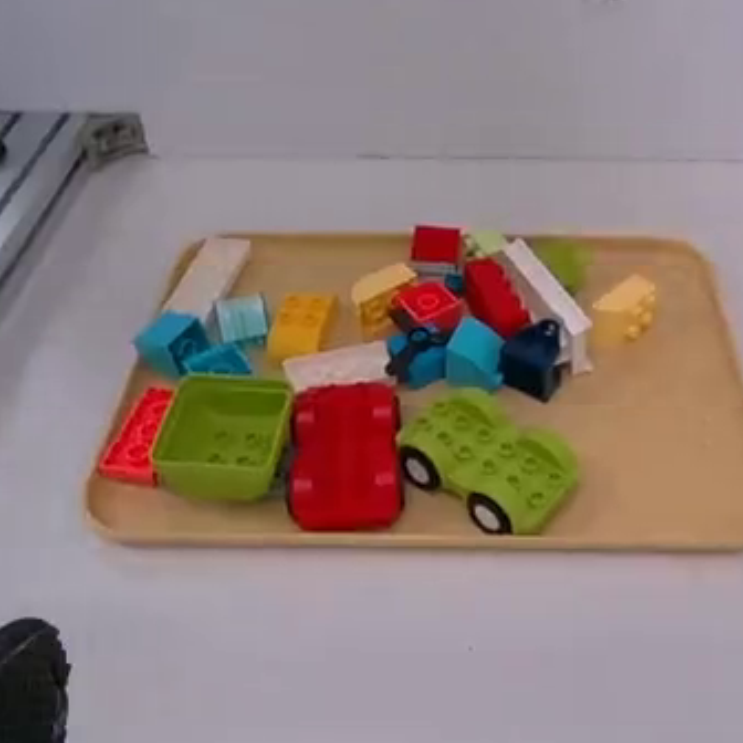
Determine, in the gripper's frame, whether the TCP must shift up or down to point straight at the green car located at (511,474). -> Down.
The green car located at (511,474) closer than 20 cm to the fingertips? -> Nope.
